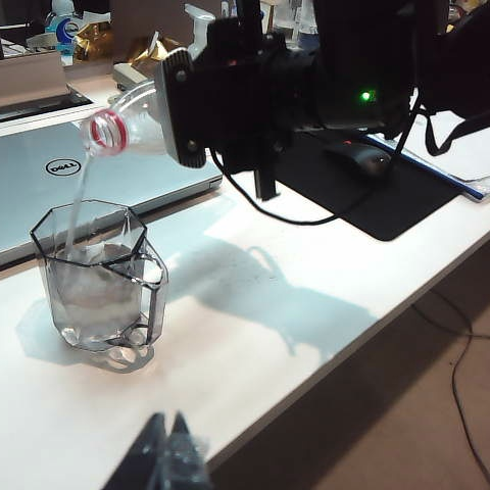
<question>How far do I shift left or right to line up with the mug at (100, 278)?</question>
<answer>Left by 7.0 cm</answer>
<question>What distance along the pointing axis separates the jaws from the mug at (100, 278)?</question>
<answer>20.2 cm</answer>
